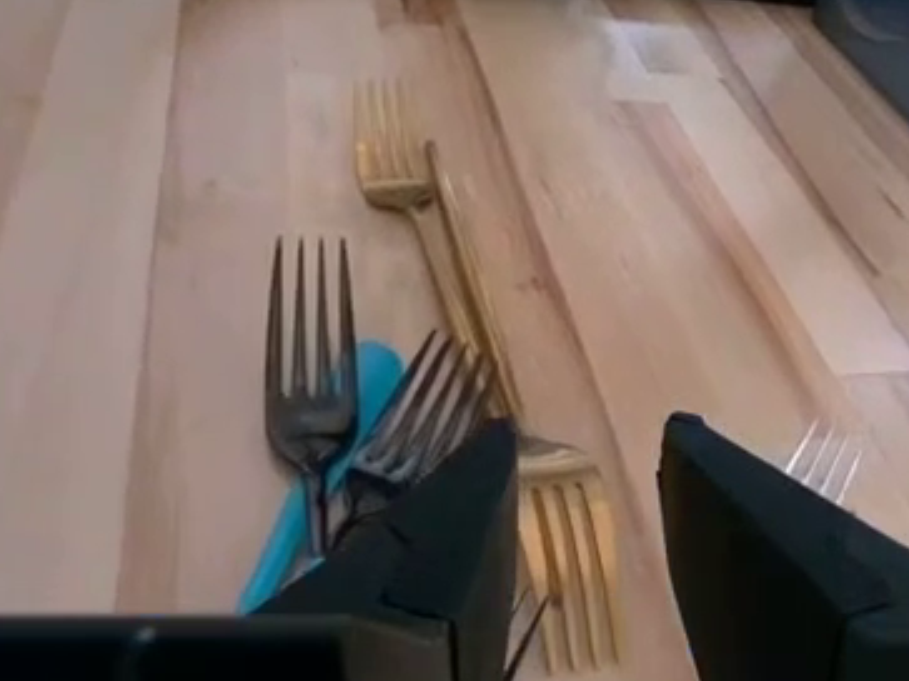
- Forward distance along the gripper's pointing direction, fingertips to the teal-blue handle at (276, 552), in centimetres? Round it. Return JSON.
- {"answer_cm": 7}
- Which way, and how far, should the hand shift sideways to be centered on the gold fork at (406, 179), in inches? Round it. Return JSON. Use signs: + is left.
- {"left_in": 2}
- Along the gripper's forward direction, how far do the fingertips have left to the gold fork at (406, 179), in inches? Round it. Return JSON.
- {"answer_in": 8}
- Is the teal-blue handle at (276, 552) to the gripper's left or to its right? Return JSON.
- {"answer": "left"}
